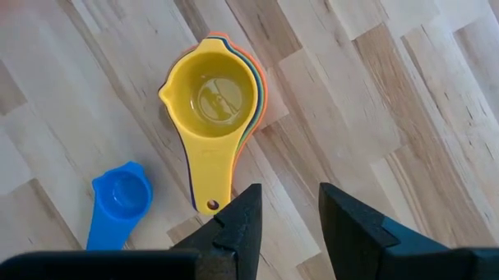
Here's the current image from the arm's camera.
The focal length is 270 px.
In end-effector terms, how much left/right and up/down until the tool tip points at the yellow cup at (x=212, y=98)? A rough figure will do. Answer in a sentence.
To point right at the yellow cup at (x=212, y=98), I need to shift 0.06 m to the left and 0.01 m up.
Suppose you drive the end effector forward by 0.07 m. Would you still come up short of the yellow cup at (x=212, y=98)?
yes
